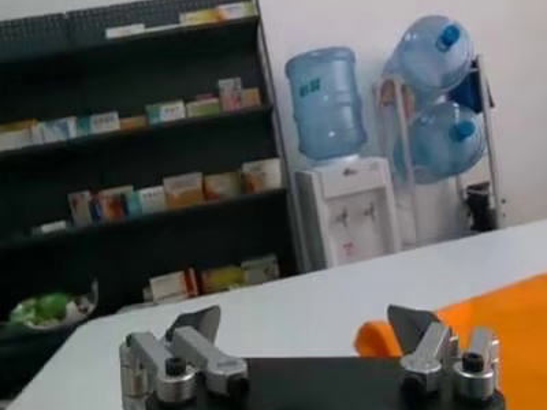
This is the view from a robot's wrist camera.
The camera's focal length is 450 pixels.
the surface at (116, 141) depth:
1.77 m
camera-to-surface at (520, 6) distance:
2.02 m
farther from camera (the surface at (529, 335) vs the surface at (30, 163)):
the surface at (30, 163)
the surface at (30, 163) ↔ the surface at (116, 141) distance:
0.37 m
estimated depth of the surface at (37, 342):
1.61 m
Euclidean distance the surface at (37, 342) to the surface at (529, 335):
1.70 m
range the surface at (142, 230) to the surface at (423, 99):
1.24 m
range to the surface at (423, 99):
1.70 m
